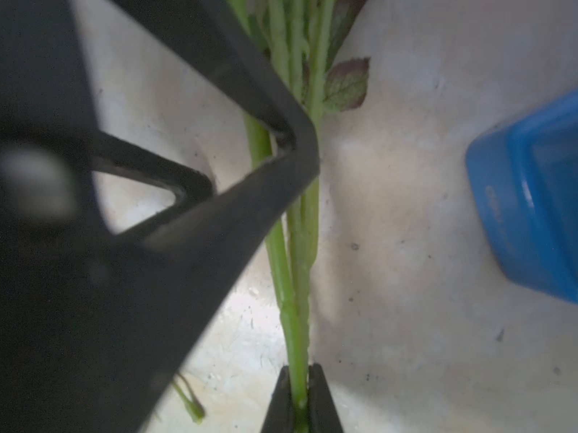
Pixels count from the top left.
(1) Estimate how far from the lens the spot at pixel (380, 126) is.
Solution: 8.8 cm
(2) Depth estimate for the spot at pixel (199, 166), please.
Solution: 11.2 cm
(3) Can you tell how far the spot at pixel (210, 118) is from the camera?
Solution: 10.8 cm
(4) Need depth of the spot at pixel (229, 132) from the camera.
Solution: 10.6 cm
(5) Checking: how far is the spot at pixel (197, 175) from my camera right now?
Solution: 10.3 cm
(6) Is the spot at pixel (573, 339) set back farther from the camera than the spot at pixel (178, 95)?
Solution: nope
